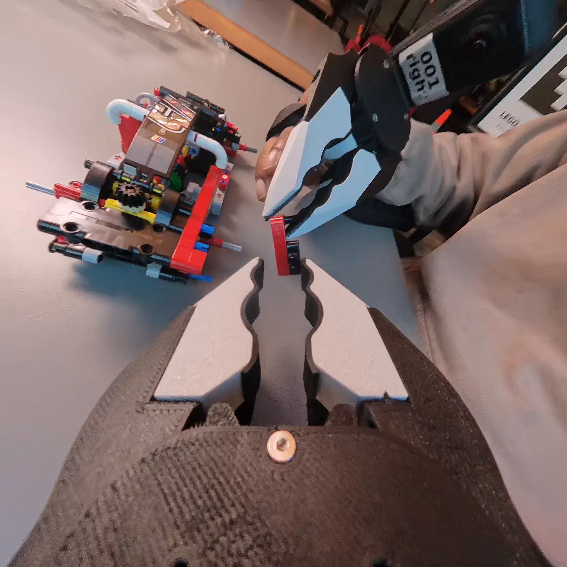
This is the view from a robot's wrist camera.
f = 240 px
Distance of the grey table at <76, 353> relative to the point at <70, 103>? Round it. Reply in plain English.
I'd say 24 centimetres.
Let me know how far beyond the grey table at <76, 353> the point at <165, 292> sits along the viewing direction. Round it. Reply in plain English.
I'd say 4 centimetres.
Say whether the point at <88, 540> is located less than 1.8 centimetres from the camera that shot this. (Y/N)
N
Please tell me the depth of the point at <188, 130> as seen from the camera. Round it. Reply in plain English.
I'd estimate 16 centimetres.
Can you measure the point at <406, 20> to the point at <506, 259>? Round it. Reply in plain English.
My estimate is 553 centimetres.
